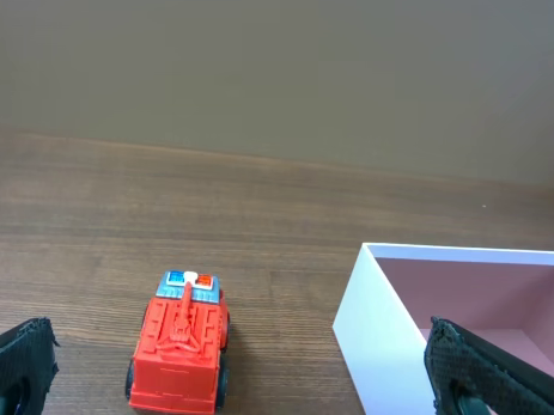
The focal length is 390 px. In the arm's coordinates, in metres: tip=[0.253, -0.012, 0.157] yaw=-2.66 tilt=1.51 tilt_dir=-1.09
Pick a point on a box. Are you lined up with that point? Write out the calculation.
Box: at (533, 299)
Where the gripper would land if lowered vertically: below the image
Offset right in the image ≈ 0.268 m
Offset up in the image ≈ 0.181 m
Image right, in the arm's axes = (cos(yaw), sin(yaw)) = (cos(-2.66), sin(-2.66)) = (-0.886, -0.463)
Image up, in the arm's axes = (-sin(yaw), cos(yaw)) = (0.463, -0.886)
Move = offset right × image right + offset up × image up = 0.268 × (-0.886, -0.463) + 0.181 × (0.463, -0.886) = (-0.154, -0.284) m
Goal = tip + move = (0.253, -0.012) + (-0.154, -0.284) = (0.099, -0.296) m
Length of the move = √((-0.154)² + (-0.284)²) = 0.323 m
Lined up (within 0.02 m)? 0.323 ≥ 0.02, so no
